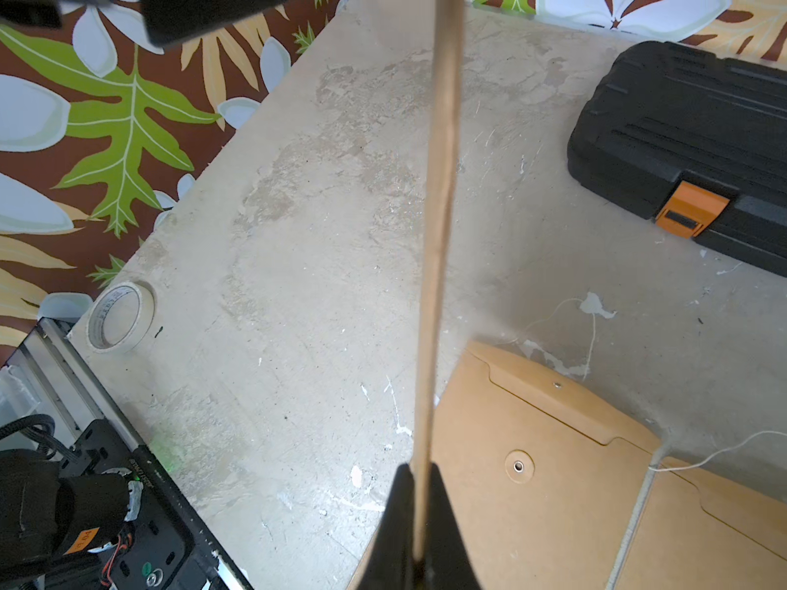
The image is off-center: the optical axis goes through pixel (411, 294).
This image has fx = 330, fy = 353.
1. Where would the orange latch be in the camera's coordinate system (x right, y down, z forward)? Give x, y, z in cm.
[24.0, -6.8, 28.5]
